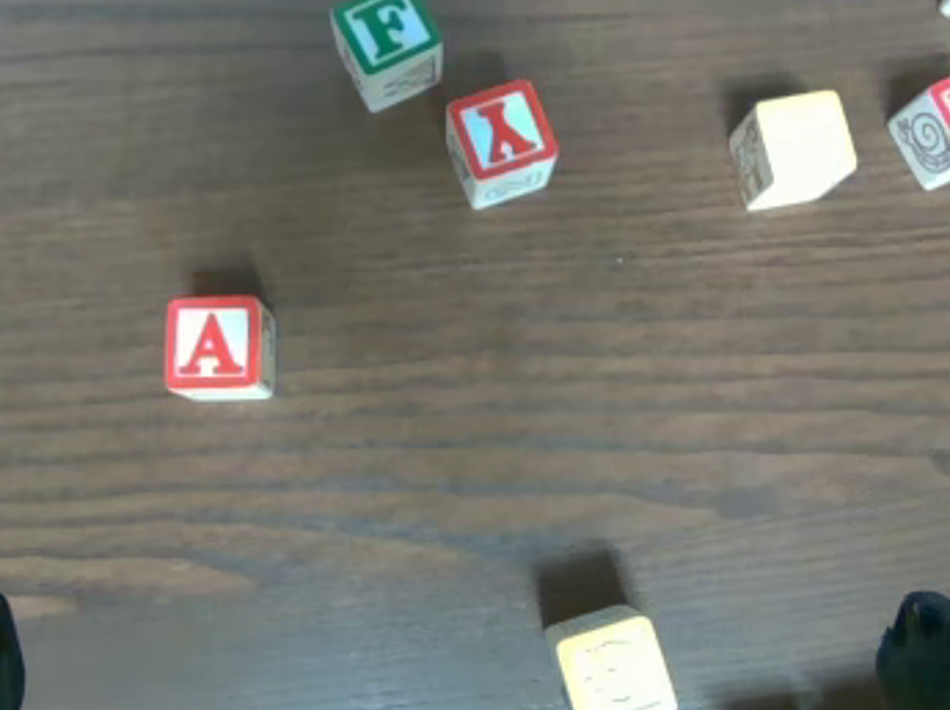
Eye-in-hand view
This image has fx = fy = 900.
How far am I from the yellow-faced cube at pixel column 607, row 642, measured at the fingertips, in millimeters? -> 194
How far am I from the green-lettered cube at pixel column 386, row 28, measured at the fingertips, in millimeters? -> 257
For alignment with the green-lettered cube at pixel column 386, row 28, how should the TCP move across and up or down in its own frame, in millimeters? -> 20 left, 29 up
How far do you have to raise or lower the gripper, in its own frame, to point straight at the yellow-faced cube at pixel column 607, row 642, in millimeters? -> 134 down
